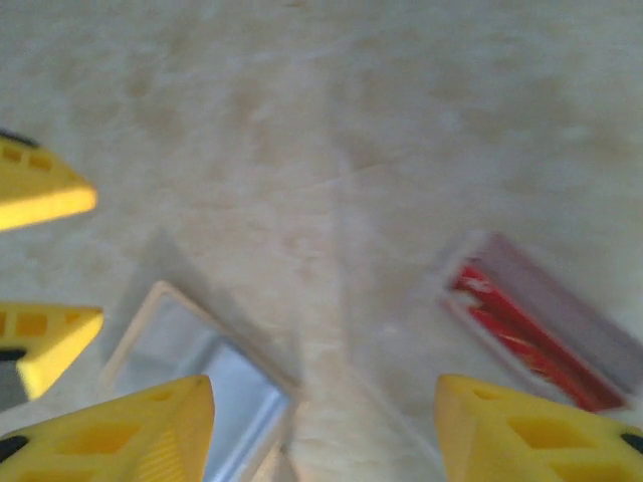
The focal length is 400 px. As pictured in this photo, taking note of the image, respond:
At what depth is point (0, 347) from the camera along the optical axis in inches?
5.43

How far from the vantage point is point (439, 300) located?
265 mm

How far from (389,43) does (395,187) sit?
123mm

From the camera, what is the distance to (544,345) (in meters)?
0.178

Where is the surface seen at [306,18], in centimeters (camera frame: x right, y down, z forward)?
(-1.3, -20.2, 35.0)

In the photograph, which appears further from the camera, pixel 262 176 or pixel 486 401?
pixel 262 176

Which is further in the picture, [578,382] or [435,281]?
[435,281]

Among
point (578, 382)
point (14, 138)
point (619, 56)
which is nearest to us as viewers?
point (578, 382)

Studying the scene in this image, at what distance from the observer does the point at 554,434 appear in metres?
0.071

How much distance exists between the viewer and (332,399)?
0.901ft

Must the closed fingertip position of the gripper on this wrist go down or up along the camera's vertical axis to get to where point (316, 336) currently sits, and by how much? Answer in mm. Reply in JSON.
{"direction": "down", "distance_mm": 31}

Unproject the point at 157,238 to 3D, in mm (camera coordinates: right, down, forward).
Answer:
(-147, -6, 353)

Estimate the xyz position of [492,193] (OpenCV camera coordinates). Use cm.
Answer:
(11.7, -3.5, 26.8)

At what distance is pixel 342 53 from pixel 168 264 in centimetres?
23.3

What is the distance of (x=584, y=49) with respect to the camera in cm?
26.8

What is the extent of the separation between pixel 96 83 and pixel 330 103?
0.902ft

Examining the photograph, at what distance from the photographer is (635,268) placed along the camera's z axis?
233mm

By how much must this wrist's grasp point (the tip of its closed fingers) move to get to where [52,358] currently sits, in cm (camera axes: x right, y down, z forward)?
(-10.3, 0.8, 5.6)

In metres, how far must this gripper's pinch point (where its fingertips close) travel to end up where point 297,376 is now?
0.202

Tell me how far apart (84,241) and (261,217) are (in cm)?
19.1

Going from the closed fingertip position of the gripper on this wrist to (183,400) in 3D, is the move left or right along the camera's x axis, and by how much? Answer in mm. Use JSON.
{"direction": "left", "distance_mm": 28}

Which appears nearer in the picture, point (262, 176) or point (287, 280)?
point (287, 280)

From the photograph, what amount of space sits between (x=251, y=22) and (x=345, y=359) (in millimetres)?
316

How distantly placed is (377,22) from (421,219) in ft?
0.572

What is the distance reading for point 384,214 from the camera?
29.0 cm

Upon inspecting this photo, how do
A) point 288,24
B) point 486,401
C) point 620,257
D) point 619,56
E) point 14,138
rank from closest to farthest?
1. point 486,401
2. point 14,138
3. point 620,257
4. point 619,56
5. point 288,24

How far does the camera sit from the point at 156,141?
14.87 inches
